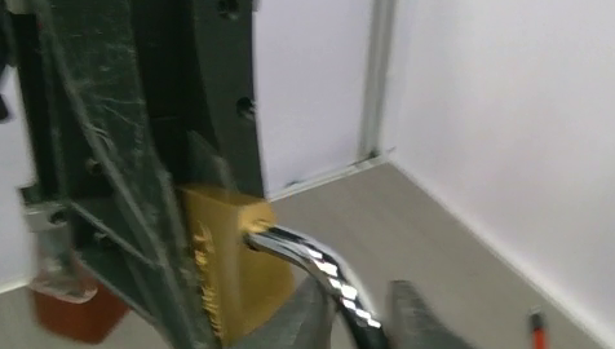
Input: Does point (190, 40) or point (438, 14) sit farther from the camera?
Output: point (438, 14)
Input: Give an estimate of the distance between point (357, 135) and point (3, 181). In mm, please. Leave out the unit.
Output: 548
Input: Could you tell me how far apart point (190, 40) and point (246, 255) really are? In mm, please. Leave out the unit.
Output: 70
